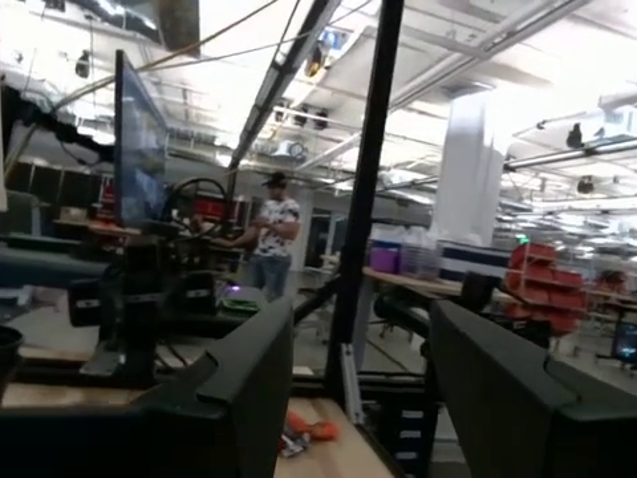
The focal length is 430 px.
Prompt: Is it more than 810 centimetres from the camera to the surface at x=554, y=165? Reply YES or NO.
Response: NO.

Prompt: Could you check if the surface at x=544, y=414 is closer to the camera than 10 centimetres? Reply YES or NO.
Response: YES.

Prompt: Quick one: the surface at x=155, y=306 nearer the lens than the surface at x=627, y=300? Reply YES or NO.
Response: YES.

Prompt: If you stretched a string from the surface at x=232, y=340 straight to the surface at x=155, y=306, how long would it be?
Response: About 55 centimetres.

Prompt: Compute the norm of the vector from the surface at x=136, y=20 to the surface at x=554, y=165.
Response: About 482 centimetres.

